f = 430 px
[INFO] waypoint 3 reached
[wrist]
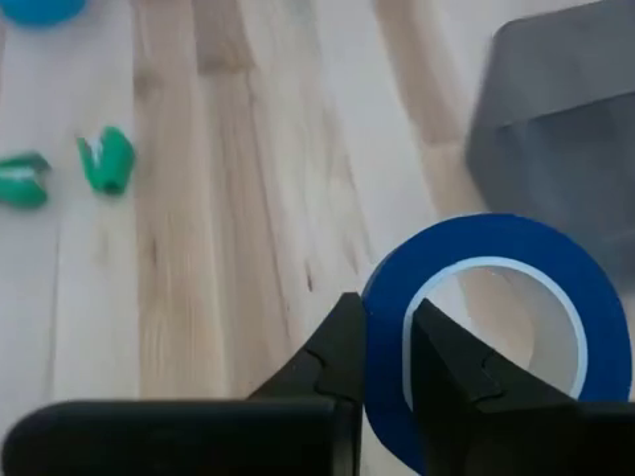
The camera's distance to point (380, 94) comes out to 0.287 m.
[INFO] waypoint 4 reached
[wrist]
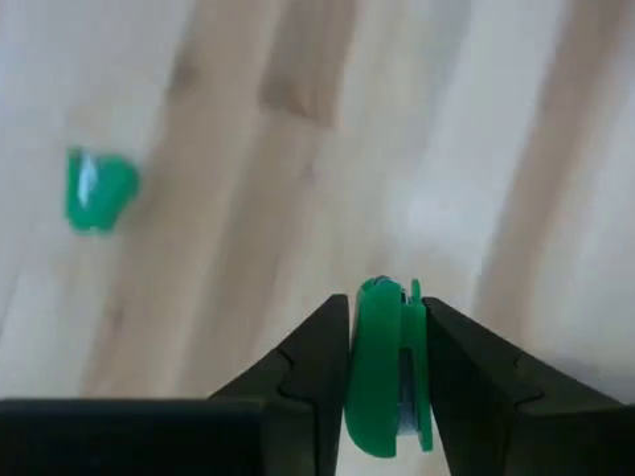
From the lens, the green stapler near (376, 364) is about 0.090 m away.
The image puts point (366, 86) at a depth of 0.210 m.
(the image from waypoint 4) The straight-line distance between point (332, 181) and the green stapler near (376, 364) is 0.133 m.
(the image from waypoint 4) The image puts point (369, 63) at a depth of 0.210 m.
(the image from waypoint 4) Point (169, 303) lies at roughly 0.217 m from the camera.
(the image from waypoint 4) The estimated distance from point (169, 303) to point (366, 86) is 0.145 m.
